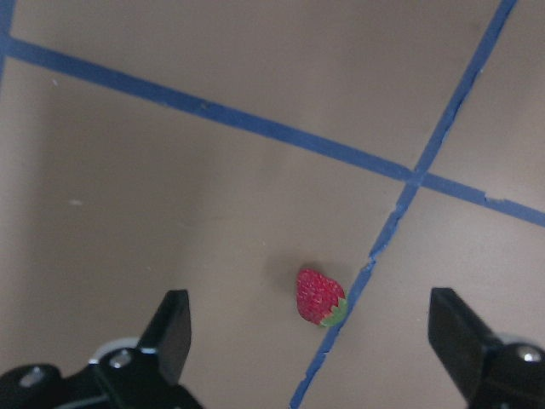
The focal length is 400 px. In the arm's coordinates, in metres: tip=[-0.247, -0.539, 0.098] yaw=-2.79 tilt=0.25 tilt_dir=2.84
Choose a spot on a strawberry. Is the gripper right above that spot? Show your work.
Strawberry: pixel (322, 304)
Spot straight below the gripper: (270, 214)
Error right in the image ≈ 0.027 m
Error up in the image ≈ -0.054 m
Image right, in the arm's axes = (cos(yaw), sin(yaw)) = (cos(-2.79), sin(-2.79)) = (-0.939, -0.344)
Image up, in the arm's axes = (-sin(yaw), cos(yaw)) = (0.344, -0.939)
Move = error right · image right + error up · image up = 0.027 · (-0.939, -0.344) + (-0.054) · (0.344, -0.939) = (-0.044, 0.041) m
Target = tip + move = (-0.247, -0.539) + (-0.044, 0.041) = (-0.291, -0.498) m
Distance to move = √((-0.044)² + 0.041²) = 0.060 m
Lined up (within 0.02 m)? 0.060 ≥ 0.02, so no
